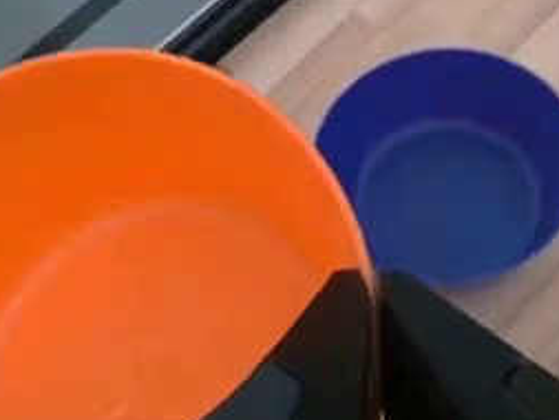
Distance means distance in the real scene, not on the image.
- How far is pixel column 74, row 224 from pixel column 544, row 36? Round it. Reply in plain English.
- Taking depth into account, pixel column 74, row 224 and pixel column 544, row 36 are 31 centimeters apart.
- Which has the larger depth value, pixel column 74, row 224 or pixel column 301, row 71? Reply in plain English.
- Of pixel column 74, row 224 and pixel column 301, row 71, the one sitting further away is pixel column 301, row 71.
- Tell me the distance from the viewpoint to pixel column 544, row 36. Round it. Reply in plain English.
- The camera's distance to pixel column 544, row 36 comes out to 39 centimeters.
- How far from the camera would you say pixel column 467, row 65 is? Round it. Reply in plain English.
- The distance from the camera to pixel column 467, row 65 is 34 centimeters.
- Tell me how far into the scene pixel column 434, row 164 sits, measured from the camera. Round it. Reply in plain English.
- Pixel column 434, row 164 appears at a camera distance of 37 centimeters.
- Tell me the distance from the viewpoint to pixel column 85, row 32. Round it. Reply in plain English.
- From the viewpoint of this photo, pixel column 85, row 32 is 176 centimeters away.
